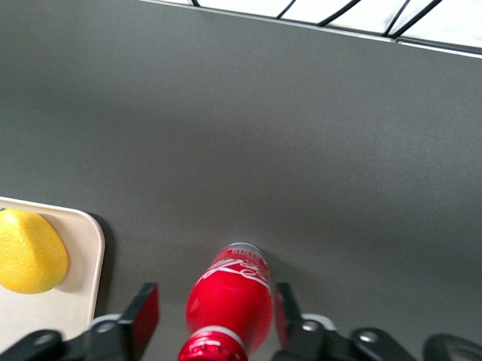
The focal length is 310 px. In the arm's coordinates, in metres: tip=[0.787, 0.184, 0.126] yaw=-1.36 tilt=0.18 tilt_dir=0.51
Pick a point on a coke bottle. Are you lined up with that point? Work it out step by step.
Coke bottle: pixel (232, 297)
Where the gripper would land: (212, 295)
Error right in the image ≈ 0.010 m
Error up in the image ≈ -0.001 m
Image right, in the arm's axes = (cos(yaw), sin(yaw)) = (cos(-1.36), sin(-1.36)) = (0.209, -0.978)
Image up, in the arm's axes = (-sin(yaw), cos(yaw)) = (0.978, 0.209)
Move = error right × image right + error up × image up = 0.010 × (0.209, -0.978) + (-0.001) × (0.978, 0.209) = (0.001, -0.010) m
New position = tip + move = (0.787, 0.184) + (0.001, -0.010) = (0.788, 0.174) m
Distance to move = √(0.001² + (-0.010)²) = 0.010 m
Lined up (within 0.02 m)? 0.010 < 0.02, so yes
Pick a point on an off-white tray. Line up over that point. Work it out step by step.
Off-white tray: pixel (5, 325)
Where the gripper would land: (212, 295)
Error right in the image ≈ -0.227 m
Error up in the image ≈ -0.069 m
Image right, in the arm's axes = (cos(yaw), sin(yaw)) = (cos(-1.36), sin(-1.36)) = (0.209, -0.978)
Image up, in the arm's axes = (-sin(yaw), cos(yaw)) = (0.978, 0.209)
Move = error right × image right + error up × image up = -0.227 × (0.209, -0.978) + (-0.069) × (0.978, 0.209) = (-0.115, 0.208) m
New position = tip + move = (0.787, 0.184) + (-0.115, 0.208) = (0.672, 0.392) m
Distance to move = √((-0.115)² + 0.208²) = 0.238 m
Lined up to begin with (within 0.02 m)? 0.238 ≥ 0.02, so no
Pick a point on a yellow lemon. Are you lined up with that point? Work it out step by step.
Yellow lemon: pixel (24, 251)
Where the gripper would land: (212, 295)
Error right in the image ≈ -0.172 m
Error up in the image ≈ 0.011 m
Image right, in the arm's axes = (cos(yaw), sin(yaw)) = (cos(-1.36), sin(-1.36)) = (0.209, -0.978)
Image up, in the arm's axes = (-sin(yaw), cos(yaw)) = (0.978, 0.209)
Move = error right × image right + error up × image up = -0.172 × (0.209, -0.978) + 0.011 × (0.978, 0.209) = (-0.025, 0.171) m
New position = tip + move = (0.787, 0.184) + (-0.025, 0.171) = (0.762, 0.355) m
Distance to move = √((-0.025)² + 0.171²) = 0.173 m
Lined up (within 0.02 m)? 0.173 ≥ 0.02, so no
